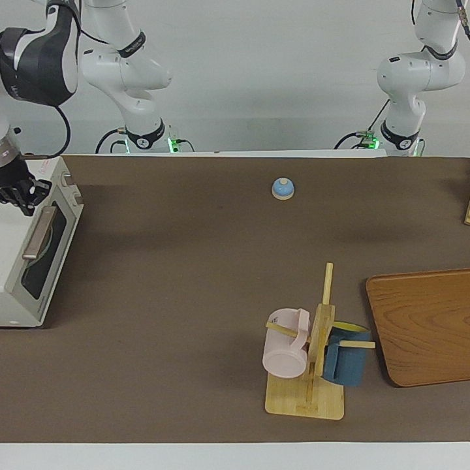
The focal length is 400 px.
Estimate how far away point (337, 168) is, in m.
1.219
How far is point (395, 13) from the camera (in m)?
1.506
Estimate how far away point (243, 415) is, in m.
0.811
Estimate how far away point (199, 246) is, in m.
1.050
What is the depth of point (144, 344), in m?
0.897
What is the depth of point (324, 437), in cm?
78.6
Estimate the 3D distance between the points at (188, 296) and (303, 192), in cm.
44.6
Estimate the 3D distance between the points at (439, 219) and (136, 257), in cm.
82.1
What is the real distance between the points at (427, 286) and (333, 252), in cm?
24.2
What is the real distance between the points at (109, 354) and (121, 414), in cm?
13.2
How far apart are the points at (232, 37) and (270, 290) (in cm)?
108.6
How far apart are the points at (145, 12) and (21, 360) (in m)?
1.253
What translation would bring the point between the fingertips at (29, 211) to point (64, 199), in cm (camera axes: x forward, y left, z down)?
19.5, 3.1, -4.2
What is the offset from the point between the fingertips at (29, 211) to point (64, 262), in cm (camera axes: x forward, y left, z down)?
19.1, 3.0, 11.2
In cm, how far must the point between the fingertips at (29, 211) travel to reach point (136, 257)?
28.8
